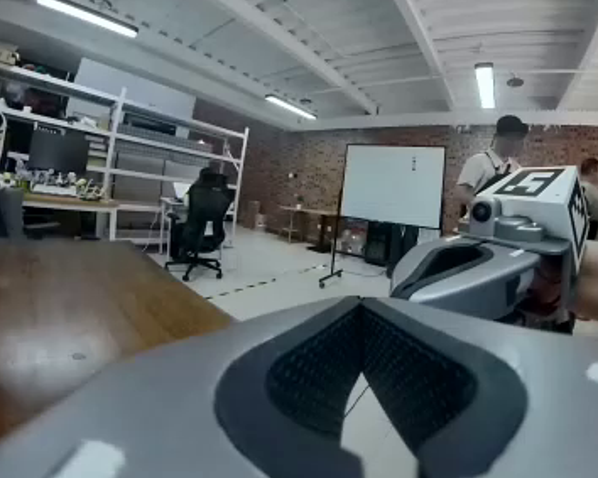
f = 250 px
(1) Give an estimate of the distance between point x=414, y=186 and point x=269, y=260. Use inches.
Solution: ~91.4 inches.
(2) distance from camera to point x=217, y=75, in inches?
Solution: ~137.9 inches.
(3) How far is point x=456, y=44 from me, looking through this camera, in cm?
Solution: ~187.9 centimetres.
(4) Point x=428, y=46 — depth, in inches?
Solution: ~72.5 inches.
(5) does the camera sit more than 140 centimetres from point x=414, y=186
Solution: Yes.
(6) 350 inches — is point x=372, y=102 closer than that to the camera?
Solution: Yes.
